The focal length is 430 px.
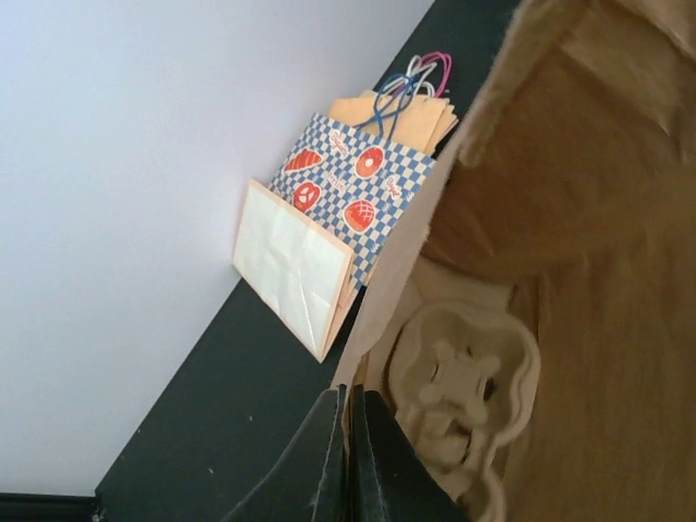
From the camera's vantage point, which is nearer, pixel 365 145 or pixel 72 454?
pixel 365 145

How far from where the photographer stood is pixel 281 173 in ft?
2.178

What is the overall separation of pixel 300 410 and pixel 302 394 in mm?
19

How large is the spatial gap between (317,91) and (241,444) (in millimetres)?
521

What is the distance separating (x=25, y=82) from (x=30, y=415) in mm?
442

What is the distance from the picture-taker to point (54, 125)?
1.574 feet

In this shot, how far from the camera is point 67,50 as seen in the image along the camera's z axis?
463 millimetres

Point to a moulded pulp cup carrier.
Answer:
(471,375)

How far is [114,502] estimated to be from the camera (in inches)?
25.33

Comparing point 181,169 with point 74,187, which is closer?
point 74,187

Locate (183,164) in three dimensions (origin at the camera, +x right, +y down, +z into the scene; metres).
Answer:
(-0.230, -0.137, 0.588)

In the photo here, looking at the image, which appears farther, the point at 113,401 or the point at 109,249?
the point at 113,401

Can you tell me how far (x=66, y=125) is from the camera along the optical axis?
1.599 ft

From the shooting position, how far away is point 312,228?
524mm

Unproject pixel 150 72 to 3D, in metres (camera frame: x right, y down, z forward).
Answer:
(-0.245, -0.236, 0.520)

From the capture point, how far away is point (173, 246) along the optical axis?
0.623 metres

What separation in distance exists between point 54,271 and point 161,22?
33.7 cm

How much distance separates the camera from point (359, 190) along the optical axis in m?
0.545
